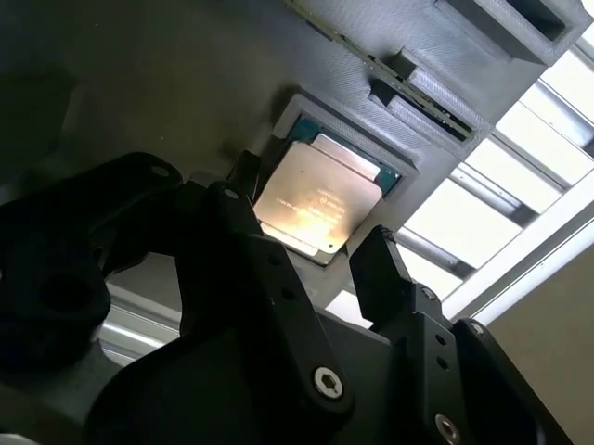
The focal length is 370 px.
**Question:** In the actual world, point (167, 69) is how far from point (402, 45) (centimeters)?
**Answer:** 8.4

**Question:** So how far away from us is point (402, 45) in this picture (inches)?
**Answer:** 5.0

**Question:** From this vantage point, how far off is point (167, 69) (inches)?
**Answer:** 5.2

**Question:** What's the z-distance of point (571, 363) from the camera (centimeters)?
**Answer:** 29.5

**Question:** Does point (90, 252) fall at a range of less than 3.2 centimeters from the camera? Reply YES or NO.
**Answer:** NO

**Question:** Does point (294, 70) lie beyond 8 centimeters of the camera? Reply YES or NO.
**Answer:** YES

